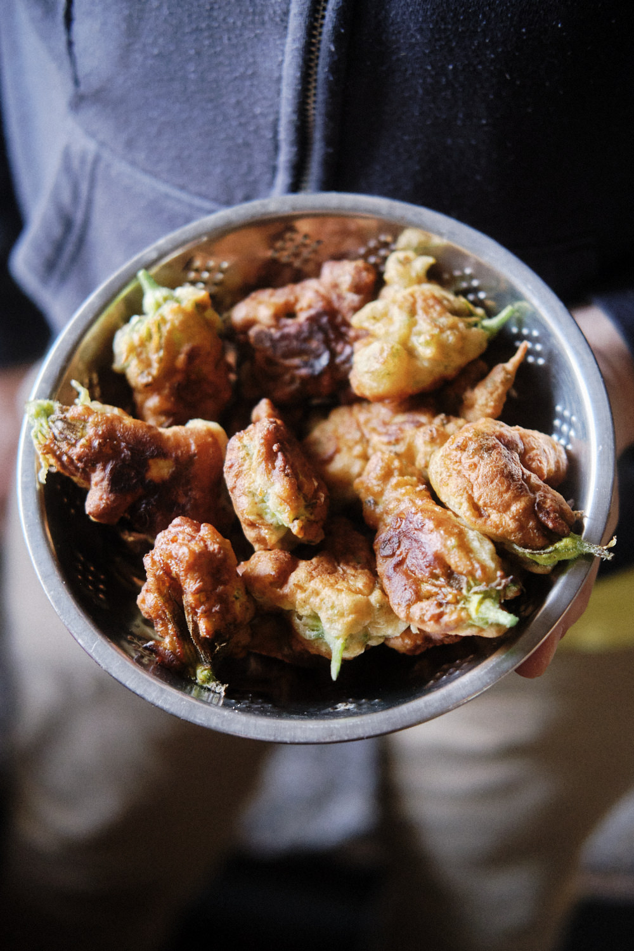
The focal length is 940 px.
Query: Compute the real length of the fried zucchini blossom at (133,463). Use a full sentence.
Result: The longest side of the fried zucchini blossom at (133,463) is approximately 3.5 in.
Query: wondering how long the green flower stem at (565,551) is
Use a full sentence.
Result: From one end to the other, the green flower stem at (565,551) is roughly 1.5 in.
Query: what's the real distance the green flower stem at (565,551) to the fried zucchini blossom at (133,463)
Use a full sentence.
Result: distance from the green flower stem at (565,551) to the fried zucchini blossom at (133,463) is roughly 6.7 in
Query: will need to grip the fried zucchini blossom at (133,463), how wide is it
Use a full sentence.
Result: The fried zucchini blossom at (133,463) is roughly 1.7 in across.
